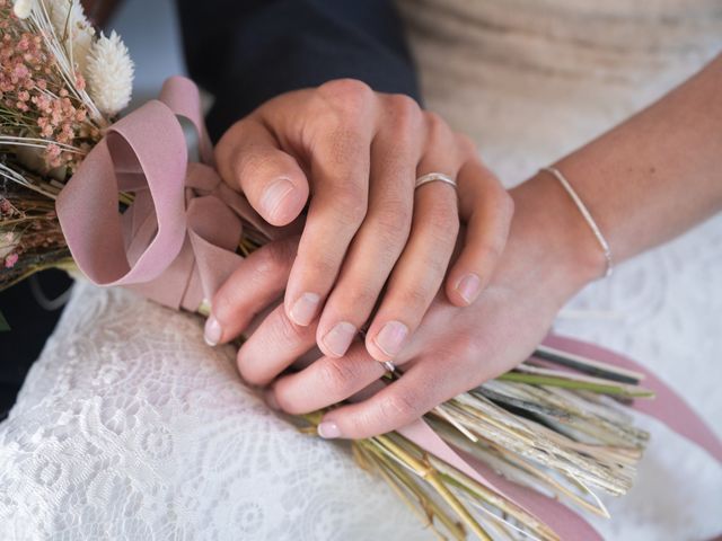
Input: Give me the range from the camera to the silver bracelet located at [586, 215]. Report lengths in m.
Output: 0.594 metres.
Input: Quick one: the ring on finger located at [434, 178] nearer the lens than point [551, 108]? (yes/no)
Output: yes
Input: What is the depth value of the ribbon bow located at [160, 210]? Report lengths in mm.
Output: It's roughly 478 millimetres from the lens.
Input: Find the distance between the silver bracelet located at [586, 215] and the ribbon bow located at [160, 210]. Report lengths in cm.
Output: I'd say 24.5 centimetres.
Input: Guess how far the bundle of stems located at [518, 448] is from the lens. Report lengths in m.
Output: Looks like 0.534 metres.
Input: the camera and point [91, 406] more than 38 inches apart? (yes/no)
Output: no
